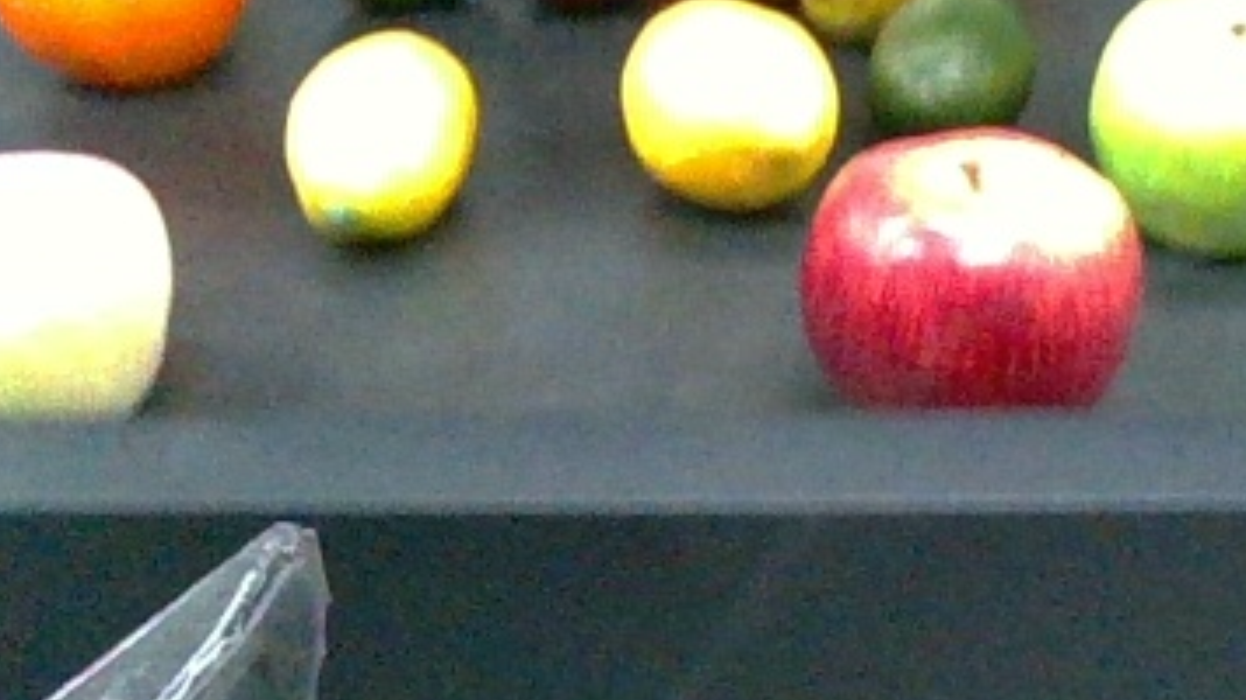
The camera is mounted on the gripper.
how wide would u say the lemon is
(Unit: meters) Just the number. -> 0.061
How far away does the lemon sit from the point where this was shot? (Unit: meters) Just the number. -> 0.439
